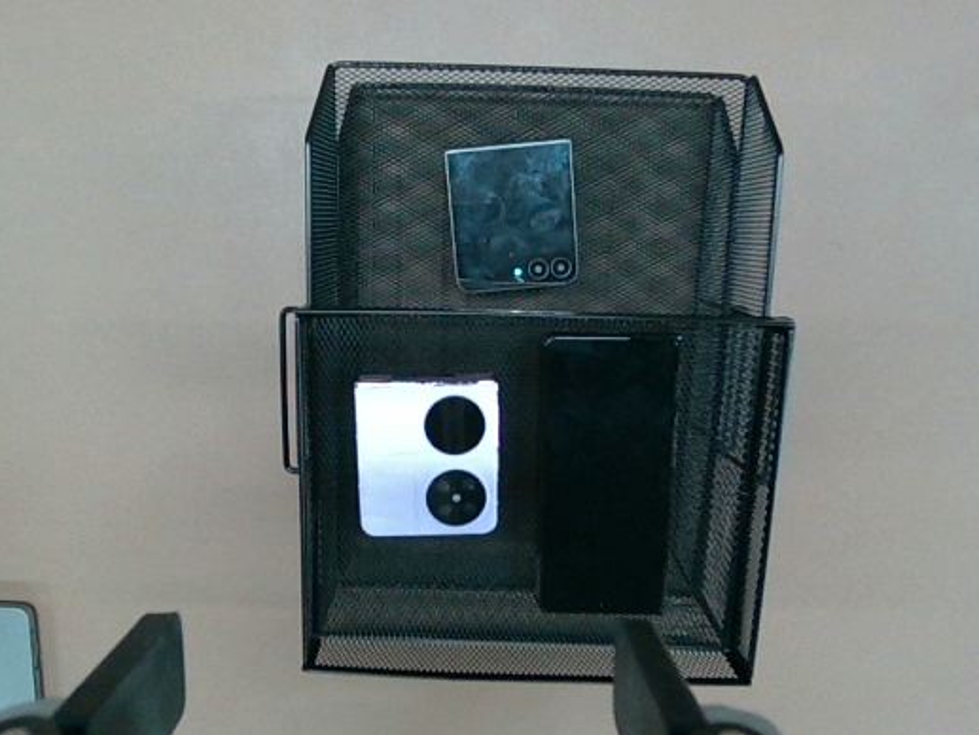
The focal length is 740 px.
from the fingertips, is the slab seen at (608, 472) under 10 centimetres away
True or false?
false

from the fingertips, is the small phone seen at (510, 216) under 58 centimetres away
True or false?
true

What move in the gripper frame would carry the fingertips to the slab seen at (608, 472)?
right: 9.8 centimetres / down: 2.5 centimetres / forward: 23.4 centimetres

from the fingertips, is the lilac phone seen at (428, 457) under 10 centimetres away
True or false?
false

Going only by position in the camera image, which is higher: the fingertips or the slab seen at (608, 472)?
the slab seen at (608, 472)

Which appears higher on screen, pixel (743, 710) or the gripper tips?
the gripper tips

